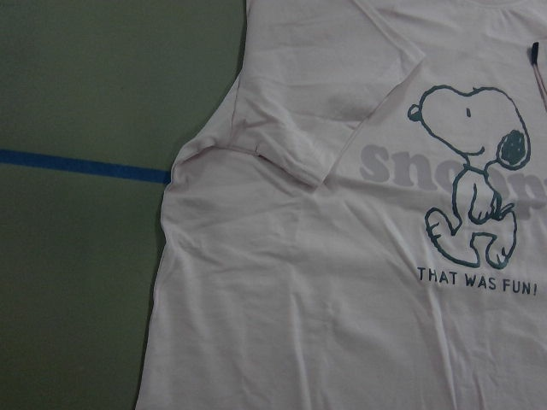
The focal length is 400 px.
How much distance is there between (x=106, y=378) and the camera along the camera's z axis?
262 mm

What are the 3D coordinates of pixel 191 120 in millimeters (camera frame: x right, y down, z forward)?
(-64, -68, 308)

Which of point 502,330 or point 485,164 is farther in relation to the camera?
point 485,164

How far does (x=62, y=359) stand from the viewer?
260 mm

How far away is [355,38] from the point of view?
0.350m

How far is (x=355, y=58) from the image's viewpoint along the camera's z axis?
346 mm

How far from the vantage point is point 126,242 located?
282mm

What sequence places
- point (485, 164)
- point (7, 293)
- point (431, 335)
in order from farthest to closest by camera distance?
point (485, 164) → point (431, 335) → point (7, 293)

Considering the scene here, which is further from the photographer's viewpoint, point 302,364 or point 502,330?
point 502,330

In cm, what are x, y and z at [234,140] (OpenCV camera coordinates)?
(-3.0, -5.2, 30.8)

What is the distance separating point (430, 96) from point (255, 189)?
182 millimetres

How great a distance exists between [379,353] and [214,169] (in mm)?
186

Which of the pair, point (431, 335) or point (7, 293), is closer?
point (7, 293)

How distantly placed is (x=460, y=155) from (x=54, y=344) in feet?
1.135

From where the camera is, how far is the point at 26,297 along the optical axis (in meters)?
0.263

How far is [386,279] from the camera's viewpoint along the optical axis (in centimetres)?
30.9

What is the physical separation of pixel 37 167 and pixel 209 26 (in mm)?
173

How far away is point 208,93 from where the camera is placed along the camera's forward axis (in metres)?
0.315

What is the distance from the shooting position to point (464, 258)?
0.327 meters

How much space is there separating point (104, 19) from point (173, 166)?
132mm

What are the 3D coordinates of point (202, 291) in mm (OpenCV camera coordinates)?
(-50, 60, 282)

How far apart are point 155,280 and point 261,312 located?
0.078m

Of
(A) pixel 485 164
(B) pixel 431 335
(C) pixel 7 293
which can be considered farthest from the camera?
(A) pixel 485 164
